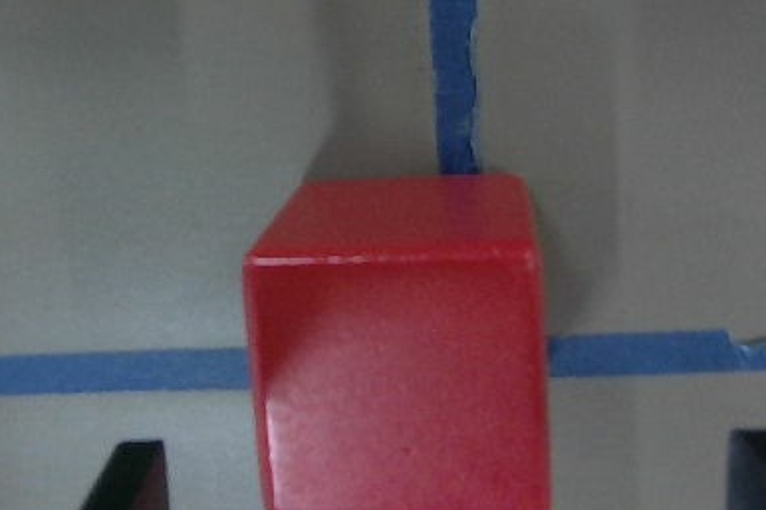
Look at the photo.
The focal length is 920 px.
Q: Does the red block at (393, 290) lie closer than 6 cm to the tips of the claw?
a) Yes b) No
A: a
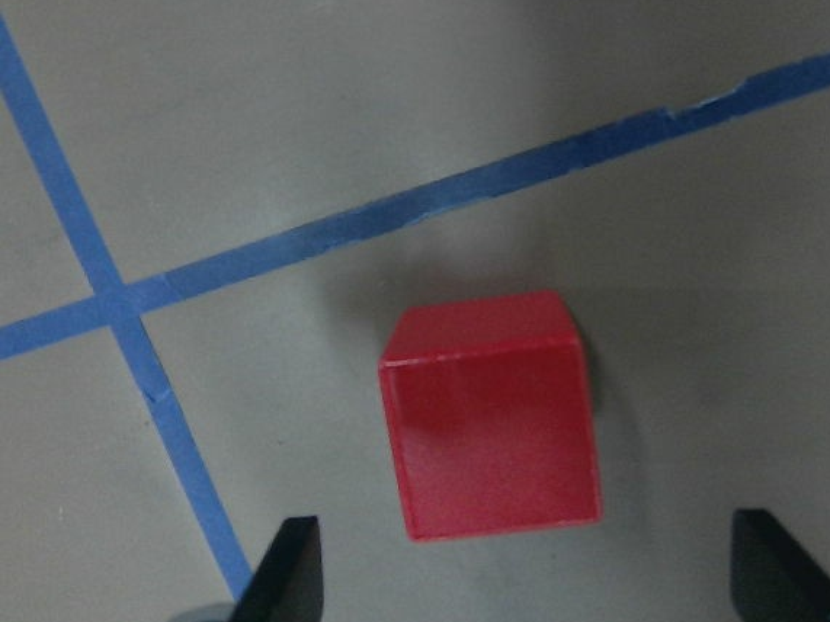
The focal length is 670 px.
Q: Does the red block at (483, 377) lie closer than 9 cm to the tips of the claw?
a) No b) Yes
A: b
